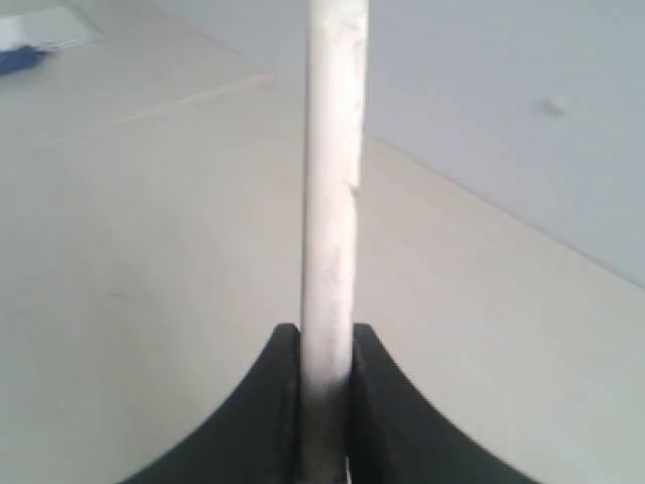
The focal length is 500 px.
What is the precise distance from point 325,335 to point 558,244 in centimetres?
44.6

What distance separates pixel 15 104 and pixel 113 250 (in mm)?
519

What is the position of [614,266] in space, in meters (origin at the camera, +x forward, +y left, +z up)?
(0.434, -0.254, -0.038)

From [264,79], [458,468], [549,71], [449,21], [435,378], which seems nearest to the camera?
[458,468]

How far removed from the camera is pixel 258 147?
68.0 centimetres

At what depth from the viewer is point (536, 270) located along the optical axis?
0.455 m

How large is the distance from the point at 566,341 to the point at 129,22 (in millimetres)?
1228

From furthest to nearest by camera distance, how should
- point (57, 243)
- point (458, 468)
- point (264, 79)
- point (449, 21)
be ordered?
point (264, 79) → point (57, 243) → point (449, 21) → point (458, 468)

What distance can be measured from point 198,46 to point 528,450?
3.194 feet

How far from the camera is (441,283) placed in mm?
449

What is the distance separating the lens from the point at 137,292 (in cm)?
46.9

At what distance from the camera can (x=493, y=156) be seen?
502 millimetres

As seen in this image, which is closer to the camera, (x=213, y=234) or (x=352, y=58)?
(x=352, y=58)

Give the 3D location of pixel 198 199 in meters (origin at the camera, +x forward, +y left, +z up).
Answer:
(0.589, 0.146, 0.028)

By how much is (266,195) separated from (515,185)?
0.273m

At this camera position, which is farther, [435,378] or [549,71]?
[549,71]

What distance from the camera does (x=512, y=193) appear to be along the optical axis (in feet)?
1.636

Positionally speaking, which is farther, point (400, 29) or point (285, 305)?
point (400, 29)

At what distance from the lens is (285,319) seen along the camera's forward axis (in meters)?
0.429

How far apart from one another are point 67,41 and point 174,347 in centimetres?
100.5

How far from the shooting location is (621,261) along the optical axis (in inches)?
16.78

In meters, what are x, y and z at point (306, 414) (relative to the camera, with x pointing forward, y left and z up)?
(0.096, 0.003, -0.037)

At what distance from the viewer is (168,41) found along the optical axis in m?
1.094
